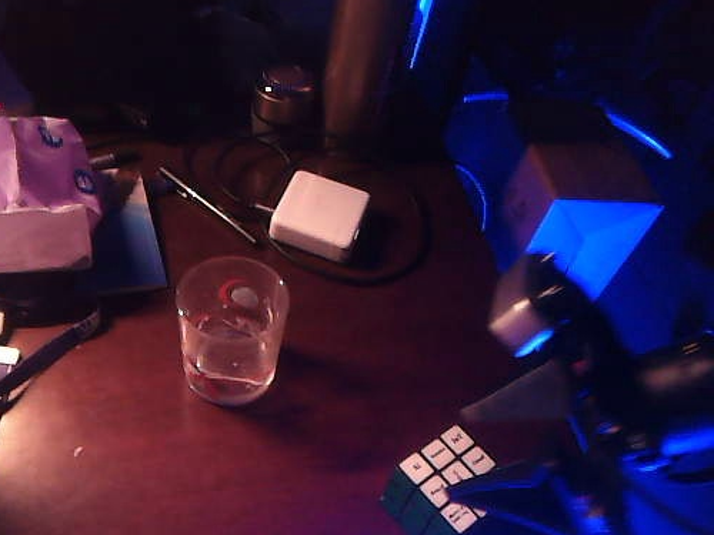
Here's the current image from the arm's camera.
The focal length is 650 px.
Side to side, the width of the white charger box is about 7.7 cm.
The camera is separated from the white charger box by 60.1 cm.
